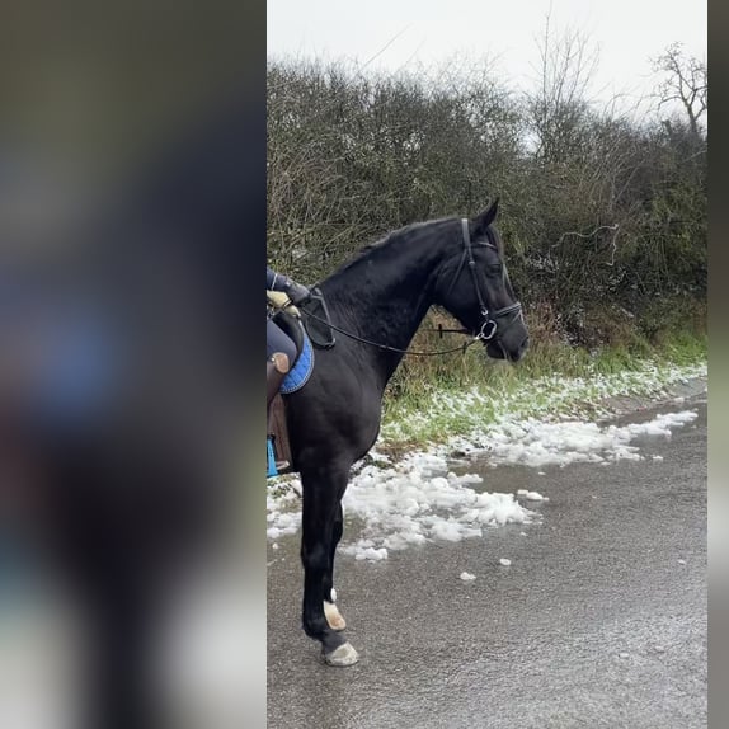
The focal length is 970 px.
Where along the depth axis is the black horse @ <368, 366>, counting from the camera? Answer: It's 4.02 m away.
